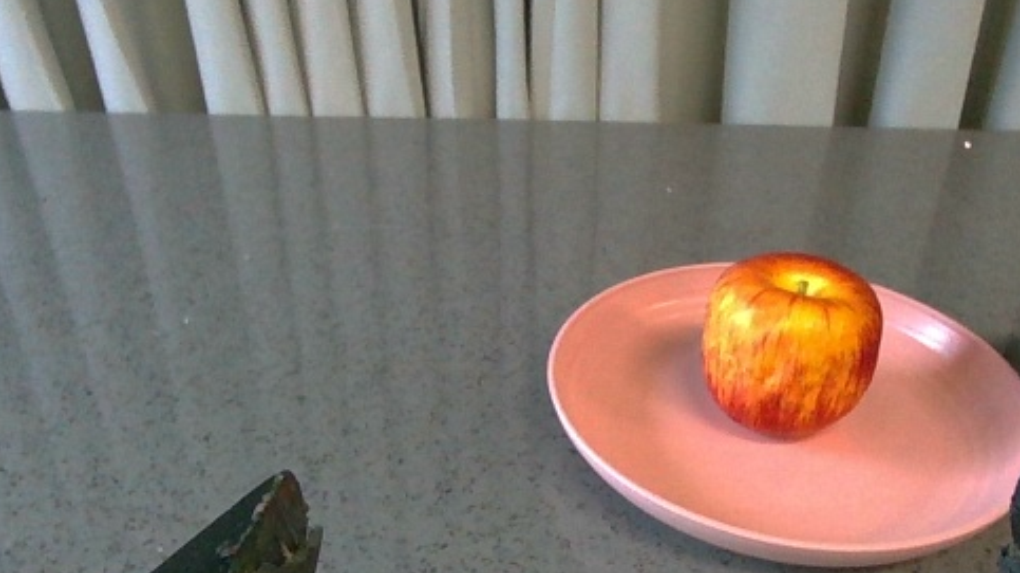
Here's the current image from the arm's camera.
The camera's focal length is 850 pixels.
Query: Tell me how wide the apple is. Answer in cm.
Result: 6.5
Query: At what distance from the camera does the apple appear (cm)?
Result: 30.7
